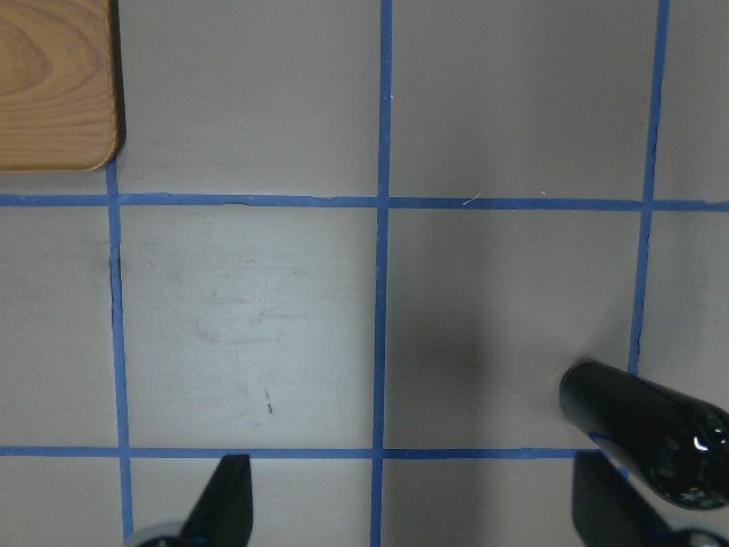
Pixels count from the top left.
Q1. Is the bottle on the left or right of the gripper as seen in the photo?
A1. right

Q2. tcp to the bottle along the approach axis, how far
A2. approx. 17.9 cm

